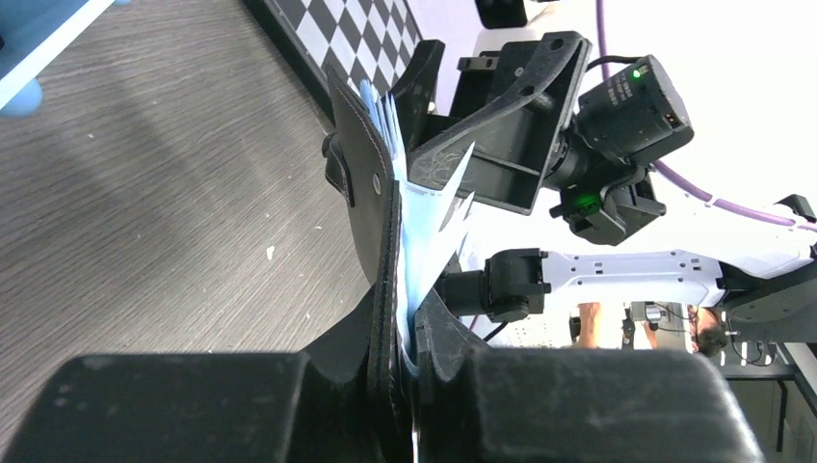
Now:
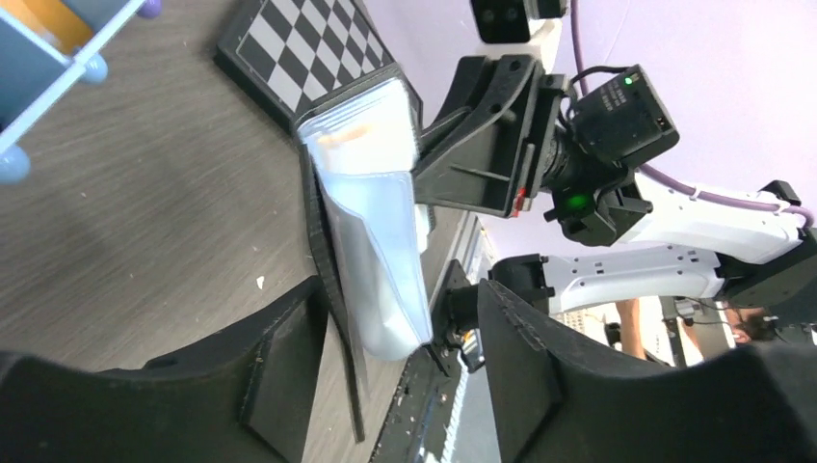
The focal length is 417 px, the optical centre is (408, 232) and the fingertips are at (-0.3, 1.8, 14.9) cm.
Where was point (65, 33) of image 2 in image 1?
out of view
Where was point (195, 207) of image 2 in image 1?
[209, 164]
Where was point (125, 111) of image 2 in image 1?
[142, 42]
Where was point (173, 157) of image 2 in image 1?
[191, 103]
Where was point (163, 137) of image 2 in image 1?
[181, 78]
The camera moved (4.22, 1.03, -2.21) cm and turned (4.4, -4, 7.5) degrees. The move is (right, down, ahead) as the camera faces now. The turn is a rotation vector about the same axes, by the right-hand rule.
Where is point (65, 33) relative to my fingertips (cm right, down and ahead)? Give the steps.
Match in image 1: out of view, so can't triangulate
Estimated depth ~ 23.3 cm
Right of the camera ~ -19.4 cm
Down from the camera ~ -11.3 cm
Offset = (right, down, depth) - fingertips = (-19.4, -11.3, 23.3) - (-0.3, 1.8, 14.9) = (-19.1, -13.1, 8.4) cm
Between the fingers? no
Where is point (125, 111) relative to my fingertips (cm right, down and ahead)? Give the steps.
Match in image 1: (142, 42)
Lens distortion: small
Without the rotation = (142, 42) rotated by (-4.4, 4, -7.5) degrees = (169, 118)
Parallax in x = 169 - 125 = 44 px
Pixels from centre = 169 - 408 = -239 px
Depth = (focal length * move right - pixels from centre * move ahead) / parallax = (417 * 4.22 - (-239) * (-2.21)) / 44 = (1759.74 - 528.19) / 44 = 1231.55 / 44 = 28.0 cm
Right of the camera ~ -19.2 cm
Down from the camera ~ -8.2 cm
Offset = (right, down, depth) - fingertips = (-19.2, -8.2, 28.0) - (-0.3, 1.8, 14.9) = (-18.9, -10.0, 13.1) cm
Between the fingers? no
